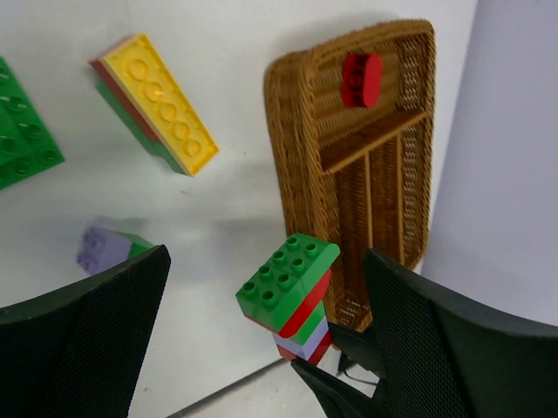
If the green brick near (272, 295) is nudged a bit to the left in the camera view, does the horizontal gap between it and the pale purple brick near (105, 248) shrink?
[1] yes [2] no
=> [1] yes
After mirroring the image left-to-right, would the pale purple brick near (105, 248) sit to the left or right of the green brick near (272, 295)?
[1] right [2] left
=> [1] right
